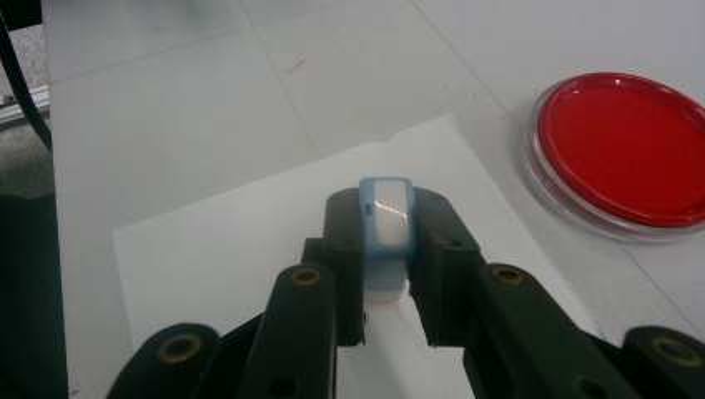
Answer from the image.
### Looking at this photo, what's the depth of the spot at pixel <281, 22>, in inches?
8.0 inches

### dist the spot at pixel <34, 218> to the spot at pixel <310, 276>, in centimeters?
26.3 centimeters

